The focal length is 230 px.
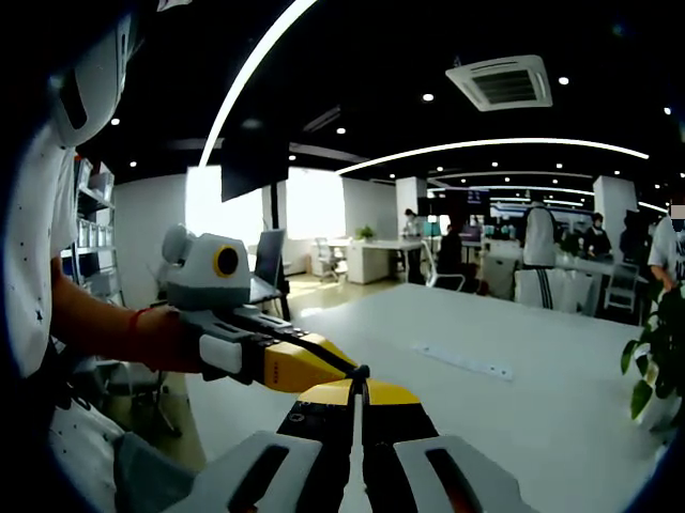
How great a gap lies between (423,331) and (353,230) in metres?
5.290

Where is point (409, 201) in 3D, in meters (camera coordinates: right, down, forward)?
(1.532, -2.015, 5.935)

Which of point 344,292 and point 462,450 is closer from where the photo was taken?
point 462,450

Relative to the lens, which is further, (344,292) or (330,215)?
(330,215)

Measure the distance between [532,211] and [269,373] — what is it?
266.0cm

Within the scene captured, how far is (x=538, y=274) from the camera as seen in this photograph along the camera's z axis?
82.9 centimetres

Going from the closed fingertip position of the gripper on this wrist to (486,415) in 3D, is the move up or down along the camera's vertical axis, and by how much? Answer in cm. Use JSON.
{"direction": "down", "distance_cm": 21.1}

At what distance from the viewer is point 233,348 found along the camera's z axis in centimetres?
11.8

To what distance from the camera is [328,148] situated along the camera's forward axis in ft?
12.912

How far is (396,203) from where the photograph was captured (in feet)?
21.623

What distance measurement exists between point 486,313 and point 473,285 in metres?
1.619

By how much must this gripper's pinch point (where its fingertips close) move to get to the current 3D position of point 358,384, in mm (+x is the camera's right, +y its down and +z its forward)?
(-2, 1, -6)

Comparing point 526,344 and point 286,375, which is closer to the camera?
point 286,375

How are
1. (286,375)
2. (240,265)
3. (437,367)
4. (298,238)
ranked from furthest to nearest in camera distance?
(298,238)
(437,367)
(240,265)
(286,375)

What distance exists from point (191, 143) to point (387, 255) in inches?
166.90

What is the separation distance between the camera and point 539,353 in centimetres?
47.1

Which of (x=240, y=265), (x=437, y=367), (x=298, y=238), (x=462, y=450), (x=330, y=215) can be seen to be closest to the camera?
(x=462, y=450)

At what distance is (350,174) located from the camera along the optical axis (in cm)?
570.1

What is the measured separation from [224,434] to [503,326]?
874 mm

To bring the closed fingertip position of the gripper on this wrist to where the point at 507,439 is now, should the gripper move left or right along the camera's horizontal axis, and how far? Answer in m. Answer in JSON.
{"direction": "right", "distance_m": 0.264}

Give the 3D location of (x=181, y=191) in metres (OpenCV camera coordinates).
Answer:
(-3.110, -1.492, 3.033)

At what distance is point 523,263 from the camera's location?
6.678 feet

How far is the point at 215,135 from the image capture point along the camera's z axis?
2.121 m

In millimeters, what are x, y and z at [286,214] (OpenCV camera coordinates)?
(-1477, -1315, 4706)

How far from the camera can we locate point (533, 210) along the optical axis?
1.772m

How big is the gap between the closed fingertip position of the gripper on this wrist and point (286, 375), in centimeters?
4.4

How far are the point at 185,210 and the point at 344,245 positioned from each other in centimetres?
320.4
